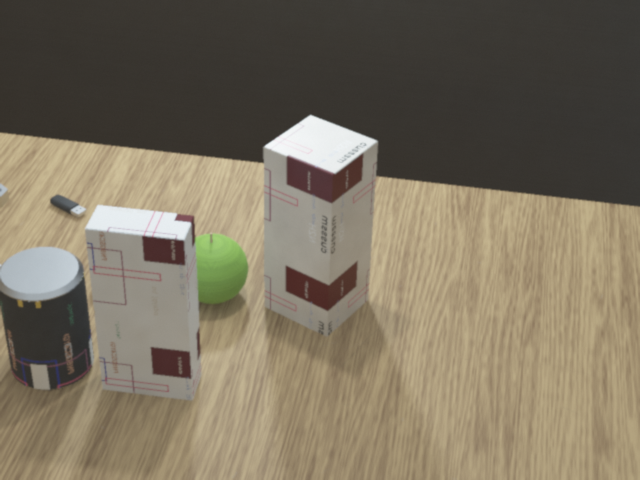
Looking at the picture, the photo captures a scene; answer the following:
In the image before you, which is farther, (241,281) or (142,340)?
(241,281)

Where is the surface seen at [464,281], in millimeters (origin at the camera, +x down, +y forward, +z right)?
(42, 1212, 145)

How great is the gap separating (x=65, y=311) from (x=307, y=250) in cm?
22.3

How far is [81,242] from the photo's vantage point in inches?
49.22

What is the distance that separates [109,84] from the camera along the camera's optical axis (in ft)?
5.37

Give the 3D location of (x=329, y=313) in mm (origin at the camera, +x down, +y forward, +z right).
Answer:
(69, 1123, 9)

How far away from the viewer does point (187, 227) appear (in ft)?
3.19

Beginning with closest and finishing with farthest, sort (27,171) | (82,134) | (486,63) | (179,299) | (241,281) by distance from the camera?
(179,299) < (241,281) < (27,171) < (486,63) < (82,134)

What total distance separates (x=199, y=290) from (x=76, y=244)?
179 millimetres

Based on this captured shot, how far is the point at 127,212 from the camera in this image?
0.99 metres

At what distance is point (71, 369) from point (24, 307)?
8.2 cm

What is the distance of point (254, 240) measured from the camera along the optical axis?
1.26 m

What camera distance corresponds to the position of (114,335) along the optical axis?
1.03 meters

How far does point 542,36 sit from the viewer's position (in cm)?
148.7

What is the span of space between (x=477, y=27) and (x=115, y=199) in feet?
1.66

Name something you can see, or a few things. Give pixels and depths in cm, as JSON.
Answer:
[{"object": "can", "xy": [46, 318], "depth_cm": 101.8}]

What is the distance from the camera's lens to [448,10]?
148.9cm

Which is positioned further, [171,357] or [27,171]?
[27,171]
